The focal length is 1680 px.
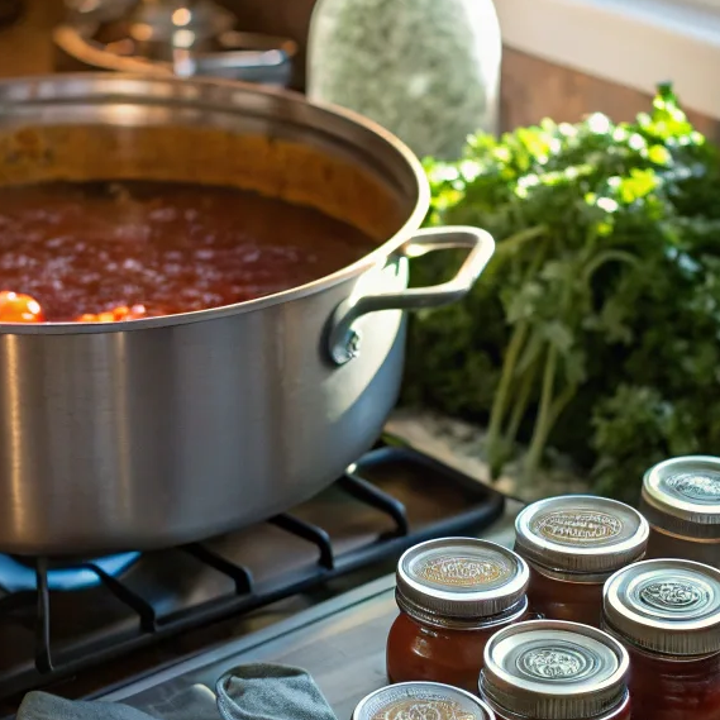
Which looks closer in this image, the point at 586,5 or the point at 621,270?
the point at 621,270

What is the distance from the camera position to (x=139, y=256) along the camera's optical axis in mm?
1380

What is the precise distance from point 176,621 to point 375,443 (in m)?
0.22

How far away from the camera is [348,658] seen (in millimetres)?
1110

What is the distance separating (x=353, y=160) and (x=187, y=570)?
14.1 inches

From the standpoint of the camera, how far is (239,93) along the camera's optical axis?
4.63 feet

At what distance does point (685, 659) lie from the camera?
3.03 feet

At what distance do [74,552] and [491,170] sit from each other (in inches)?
21.9

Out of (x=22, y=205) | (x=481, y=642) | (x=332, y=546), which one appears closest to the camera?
(x=481, y=642)

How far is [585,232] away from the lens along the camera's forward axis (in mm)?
1350

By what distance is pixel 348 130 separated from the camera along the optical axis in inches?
53.1

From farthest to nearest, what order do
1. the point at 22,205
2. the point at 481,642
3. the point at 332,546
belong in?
the point at 22,205 → the point at 332,546 → the point at 481,642

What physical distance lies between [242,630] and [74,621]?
0.12 metres

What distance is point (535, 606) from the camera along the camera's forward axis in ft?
3.37

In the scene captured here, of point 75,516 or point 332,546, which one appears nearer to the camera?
point 75,516

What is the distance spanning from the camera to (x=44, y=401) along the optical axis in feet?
3.25

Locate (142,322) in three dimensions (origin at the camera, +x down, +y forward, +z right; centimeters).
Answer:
(-2, 97, -13)

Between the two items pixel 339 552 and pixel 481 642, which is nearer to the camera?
pixel 481 642

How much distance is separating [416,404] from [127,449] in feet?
1.66

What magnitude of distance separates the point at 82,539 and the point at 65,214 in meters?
0.48

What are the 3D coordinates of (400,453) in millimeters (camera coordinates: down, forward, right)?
(76, 1368, 33)

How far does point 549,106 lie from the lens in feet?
5.68

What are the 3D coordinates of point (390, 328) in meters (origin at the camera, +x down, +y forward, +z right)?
(-0.02, 1.15, 0.02)
